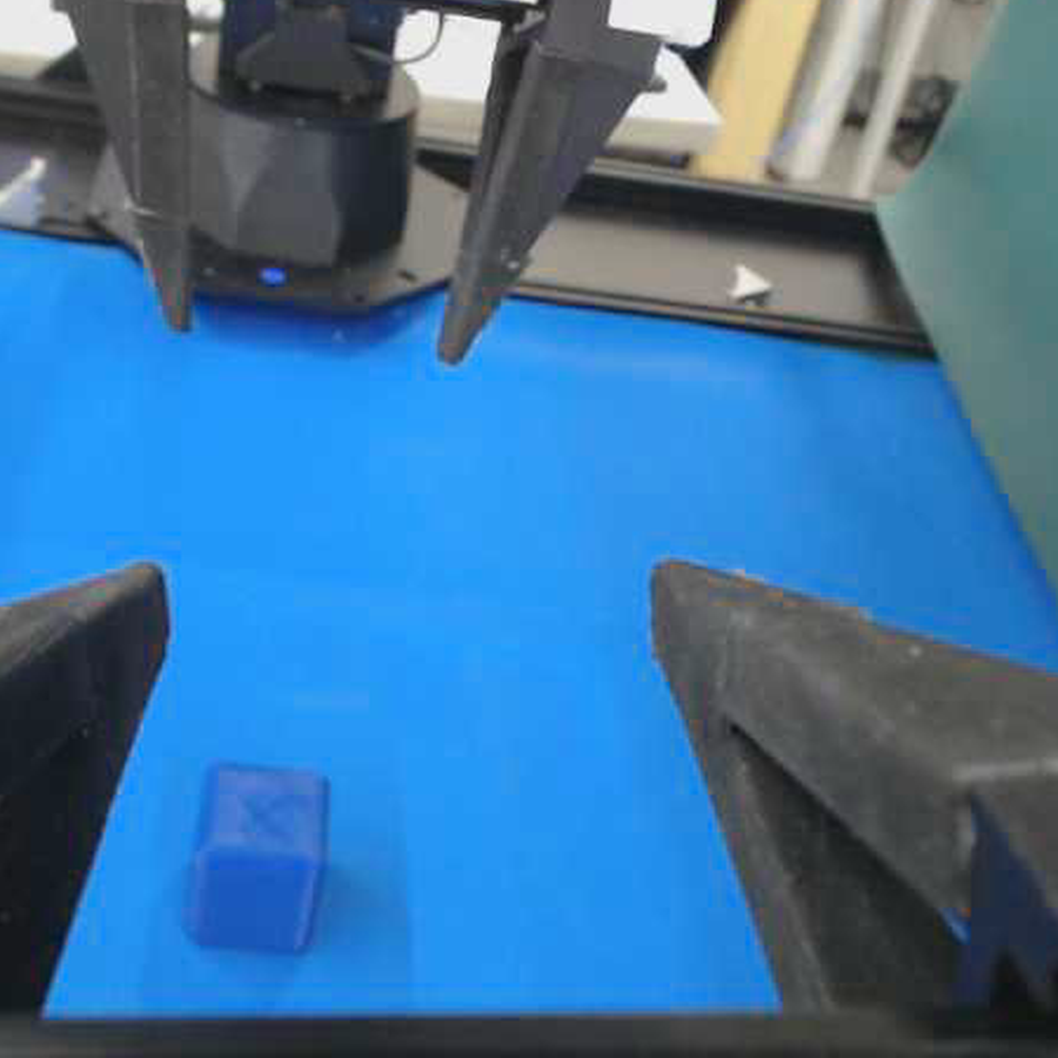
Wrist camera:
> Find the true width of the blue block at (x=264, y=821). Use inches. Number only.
1.4
